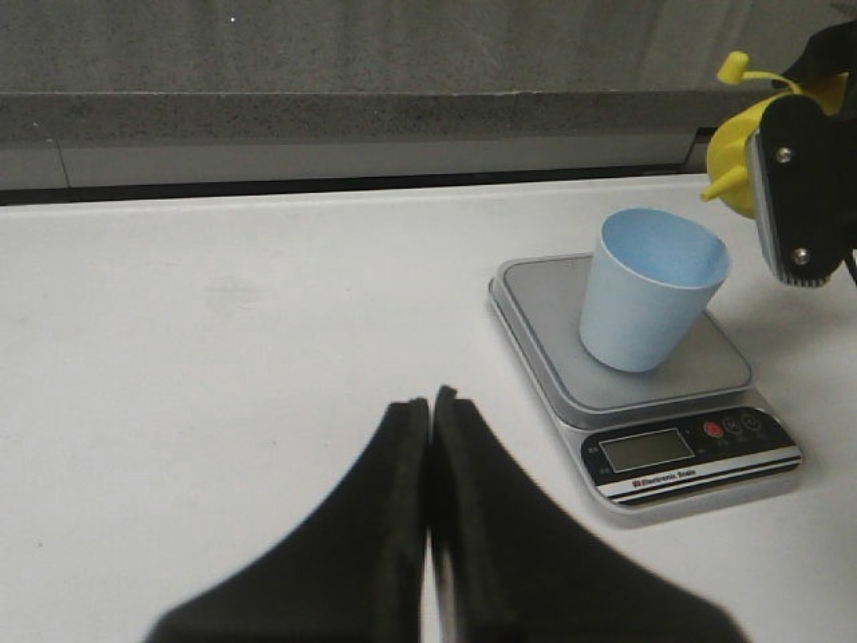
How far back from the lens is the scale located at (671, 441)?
Approximately 0.398 meters.
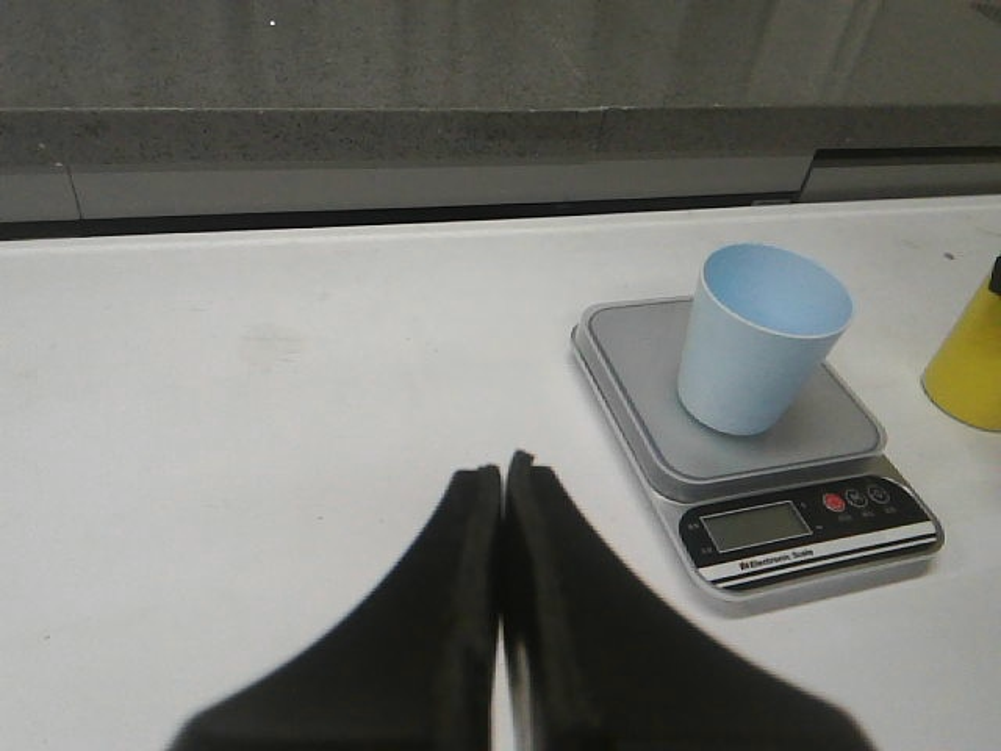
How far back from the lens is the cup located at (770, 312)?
Approximately 0.420 meters.
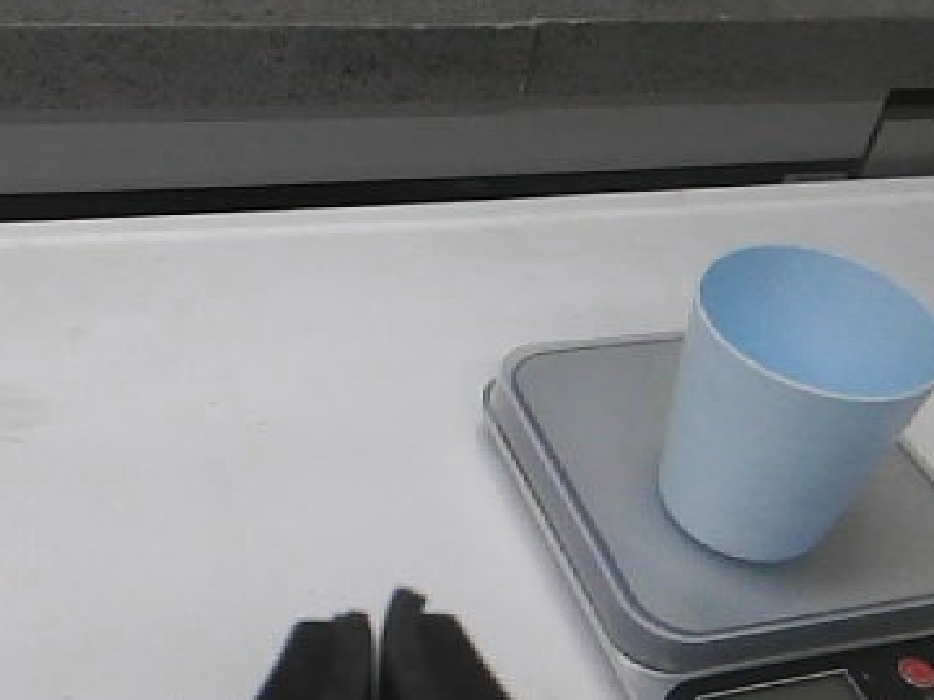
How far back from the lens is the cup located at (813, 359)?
Approximately 0.421 meters.
